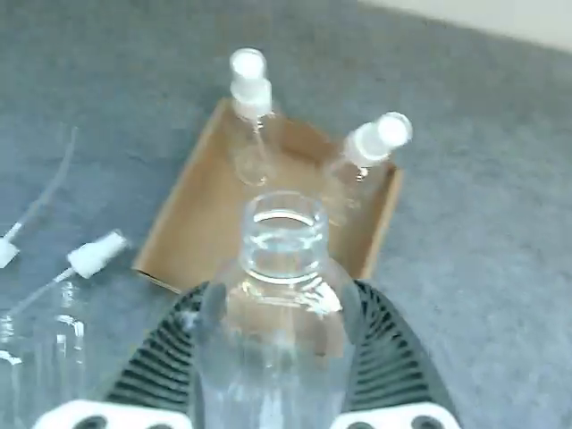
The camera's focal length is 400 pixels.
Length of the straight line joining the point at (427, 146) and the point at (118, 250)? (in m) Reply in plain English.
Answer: Taking depth into account, the point at (427, 146) and the point at (118, 250) are 0.277 m apart.
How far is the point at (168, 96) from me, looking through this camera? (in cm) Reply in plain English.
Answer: Looking through the camera, the point at (168, 96) is about 36.2 cm away.
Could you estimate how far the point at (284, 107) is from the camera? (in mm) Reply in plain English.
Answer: The point at (284, 107) has a depth from the camera of 367 mm.
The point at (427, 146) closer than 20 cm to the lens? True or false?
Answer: False
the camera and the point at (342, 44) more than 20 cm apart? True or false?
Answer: True
